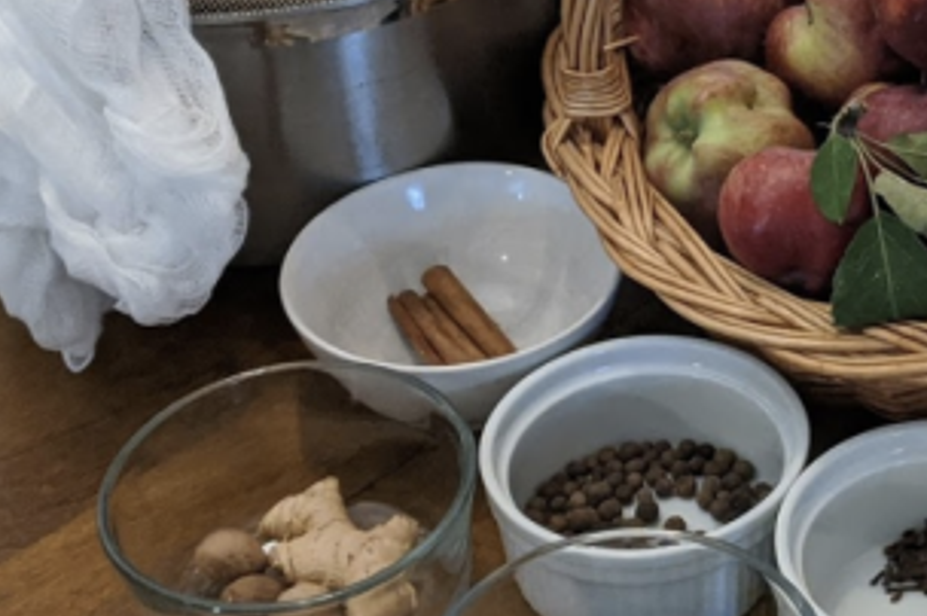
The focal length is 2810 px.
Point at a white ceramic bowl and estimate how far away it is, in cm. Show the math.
Pixel: (468, 239)
Edge pixels: (279, 279), (614, 266)
Size in pixels = √((614 - 279)² + (279 - 266)²) = 335 px
Real size ≈ 11.1 cm
Depth = focal length × real size / size in pixels = 2810 × 11.1 / 335 = 93.1 cm
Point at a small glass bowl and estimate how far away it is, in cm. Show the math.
Pixel: (263, 471)
Edge pixels: (141, 608), (461, 419)
Size in pixels = √((461 - 141)² + (608 - 419)²) = 372 px
Real size ≈ 11.2 cm
Depth = focal length × real size / size in pixels = 2810 × 11.2 / 372 = 84.6 cm
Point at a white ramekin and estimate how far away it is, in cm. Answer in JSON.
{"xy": [644, 416], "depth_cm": 86.5}
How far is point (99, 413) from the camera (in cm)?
89.0
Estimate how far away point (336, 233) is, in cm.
91.5
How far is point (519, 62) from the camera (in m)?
0.957
